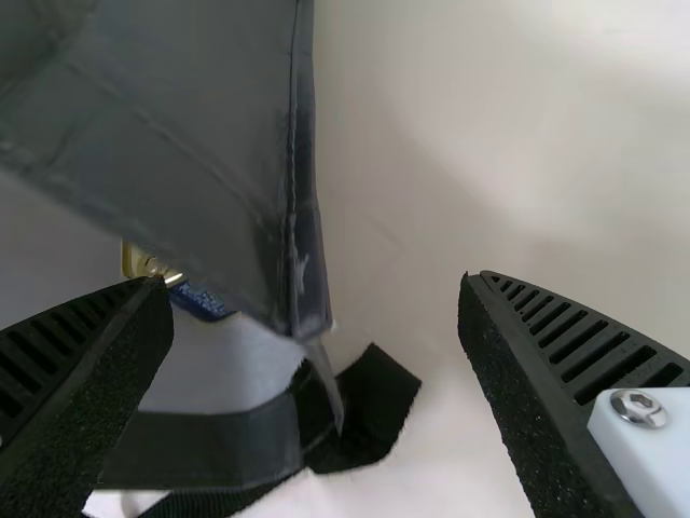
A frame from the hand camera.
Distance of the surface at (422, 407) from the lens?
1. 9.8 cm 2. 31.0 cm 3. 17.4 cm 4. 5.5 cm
3.
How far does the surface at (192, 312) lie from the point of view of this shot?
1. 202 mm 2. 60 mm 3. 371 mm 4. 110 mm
1.
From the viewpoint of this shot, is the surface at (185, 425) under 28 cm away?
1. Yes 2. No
1.
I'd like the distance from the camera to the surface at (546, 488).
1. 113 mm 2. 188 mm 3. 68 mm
3.
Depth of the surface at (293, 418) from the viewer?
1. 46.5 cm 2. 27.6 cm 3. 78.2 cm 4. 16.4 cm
4.
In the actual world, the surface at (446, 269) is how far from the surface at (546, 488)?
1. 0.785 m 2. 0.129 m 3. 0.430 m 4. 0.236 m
2.
